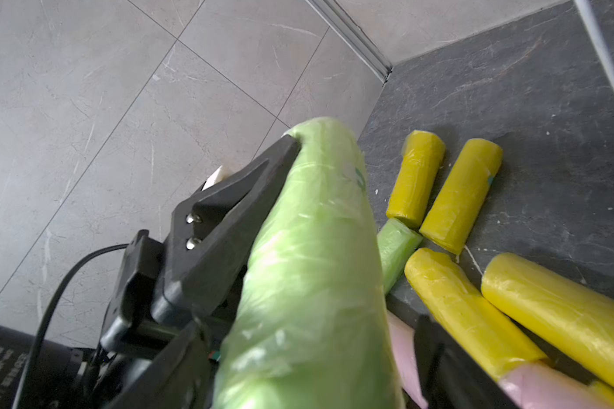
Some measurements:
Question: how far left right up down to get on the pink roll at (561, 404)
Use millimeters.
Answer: 163 mm right and 133 mm down

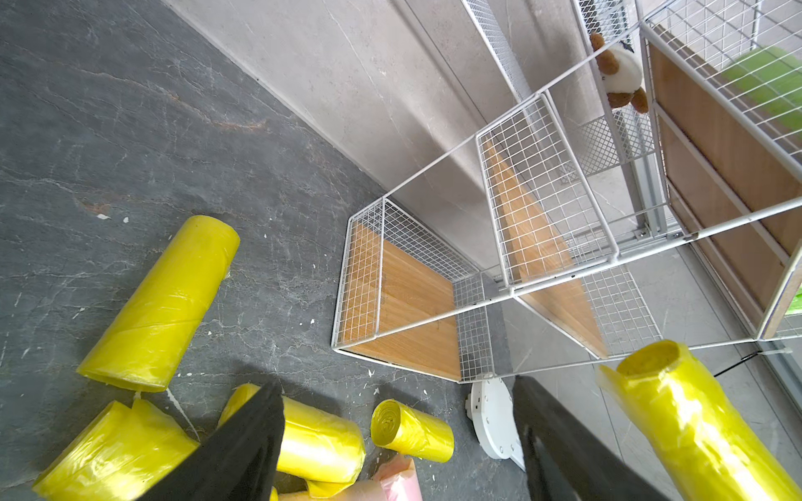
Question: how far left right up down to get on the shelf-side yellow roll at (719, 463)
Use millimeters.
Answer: 181 mm right and 90 mm down

